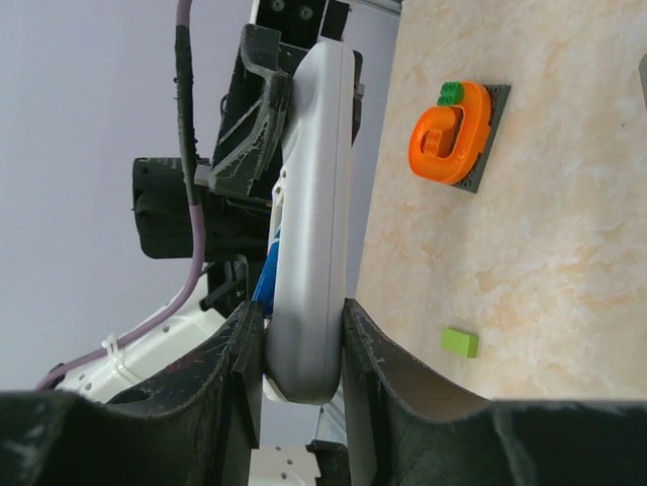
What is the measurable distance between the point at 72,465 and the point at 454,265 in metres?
0.556

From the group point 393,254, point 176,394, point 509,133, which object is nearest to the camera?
point 176,394

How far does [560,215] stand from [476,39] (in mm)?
287

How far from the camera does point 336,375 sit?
124 millimetres

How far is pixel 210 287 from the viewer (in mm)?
344

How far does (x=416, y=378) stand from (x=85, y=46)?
2.560 ft

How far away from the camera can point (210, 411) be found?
0.060 meters

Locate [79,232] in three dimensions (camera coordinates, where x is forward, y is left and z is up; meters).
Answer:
(0.685, 0.390, 0.017)

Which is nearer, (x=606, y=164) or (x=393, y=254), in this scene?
(x=606, y=164)

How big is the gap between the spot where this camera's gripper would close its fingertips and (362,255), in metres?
0.653

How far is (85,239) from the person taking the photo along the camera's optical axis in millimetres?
689

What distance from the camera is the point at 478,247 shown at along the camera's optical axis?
1.703 feet

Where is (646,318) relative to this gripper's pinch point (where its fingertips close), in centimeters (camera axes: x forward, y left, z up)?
(18.6, -25.4, -3.6)

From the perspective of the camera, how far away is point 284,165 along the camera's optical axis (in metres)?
0.158

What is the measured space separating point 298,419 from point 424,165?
0.548m

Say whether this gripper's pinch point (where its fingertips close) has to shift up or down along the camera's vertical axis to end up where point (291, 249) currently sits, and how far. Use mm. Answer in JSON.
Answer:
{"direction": "up", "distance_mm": 19}

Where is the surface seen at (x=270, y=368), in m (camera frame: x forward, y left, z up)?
(0.126, 0.015, -0.036)

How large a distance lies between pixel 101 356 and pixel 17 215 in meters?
0.418

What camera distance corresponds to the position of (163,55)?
2.336 ft

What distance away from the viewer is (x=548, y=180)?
1.441 ft

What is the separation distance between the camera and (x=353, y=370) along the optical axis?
9.9cm

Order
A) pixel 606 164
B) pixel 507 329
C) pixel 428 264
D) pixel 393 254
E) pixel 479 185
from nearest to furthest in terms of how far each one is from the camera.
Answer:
pixel 606 164 < pixel 507 329 < pixel 479 185 < pixel 428 264 < pixel 393 254

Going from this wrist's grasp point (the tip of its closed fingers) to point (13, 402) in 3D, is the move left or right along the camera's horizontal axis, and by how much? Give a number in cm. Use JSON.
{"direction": "left", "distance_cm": 1.7}

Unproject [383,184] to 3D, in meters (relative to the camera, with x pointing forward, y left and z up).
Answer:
(0.759, -0.104, 0.100)

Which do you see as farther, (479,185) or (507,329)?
(479,185)

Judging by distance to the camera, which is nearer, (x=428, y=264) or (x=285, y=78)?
(x=285, y=78)

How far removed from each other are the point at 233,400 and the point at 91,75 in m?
0.754
